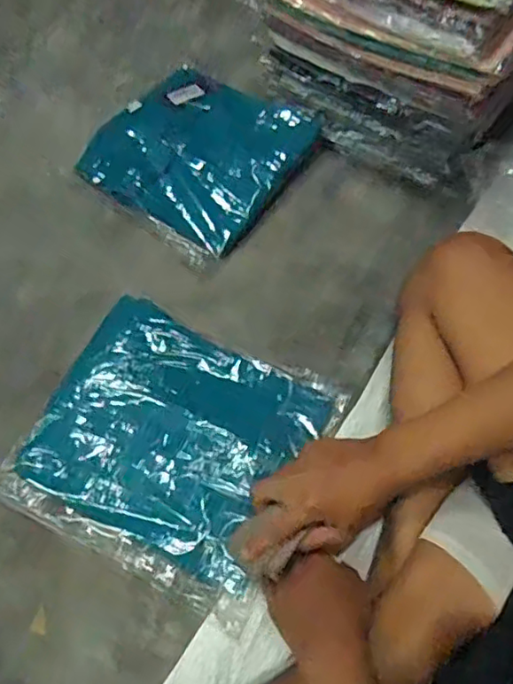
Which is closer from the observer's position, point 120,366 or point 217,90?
point 120,366

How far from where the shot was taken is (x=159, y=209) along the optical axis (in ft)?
2.469

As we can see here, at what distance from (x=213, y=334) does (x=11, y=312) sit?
0.264 metres

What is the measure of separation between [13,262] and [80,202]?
11.8 cm

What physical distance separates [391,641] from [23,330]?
0.535m

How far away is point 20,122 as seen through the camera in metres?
0.826

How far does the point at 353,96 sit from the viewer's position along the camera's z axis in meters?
0.746

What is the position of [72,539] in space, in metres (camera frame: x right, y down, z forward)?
(-0.191, 0.204, 0.596)

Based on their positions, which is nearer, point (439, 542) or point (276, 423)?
point (439, 542)

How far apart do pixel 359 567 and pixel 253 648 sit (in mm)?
127

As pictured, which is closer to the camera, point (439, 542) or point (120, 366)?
point (439, 542)

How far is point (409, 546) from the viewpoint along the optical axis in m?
0.530

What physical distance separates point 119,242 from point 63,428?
0.841 ft

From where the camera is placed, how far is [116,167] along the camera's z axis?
0.774 m

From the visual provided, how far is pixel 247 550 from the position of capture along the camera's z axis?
53.8cm

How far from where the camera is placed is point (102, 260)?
2.434 ft

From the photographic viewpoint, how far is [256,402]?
2.127 ft

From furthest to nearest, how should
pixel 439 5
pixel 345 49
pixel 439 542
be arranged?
pixel 345 49 > pixel 439 5 > pixel 439 542

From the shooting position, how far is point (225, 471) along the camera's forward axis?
61.3 centimetres

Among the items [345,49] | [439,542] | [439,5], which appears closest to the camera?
[439,542]

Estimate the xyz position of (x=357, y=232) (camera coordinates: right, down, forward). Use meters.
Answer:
(0.127, -0.138, 0.736)

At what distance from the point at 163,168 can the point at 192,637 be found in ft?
1.841

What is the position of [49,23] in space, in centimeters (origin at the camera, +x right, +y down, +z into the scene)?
(-33.5, -51.5, 92.3)
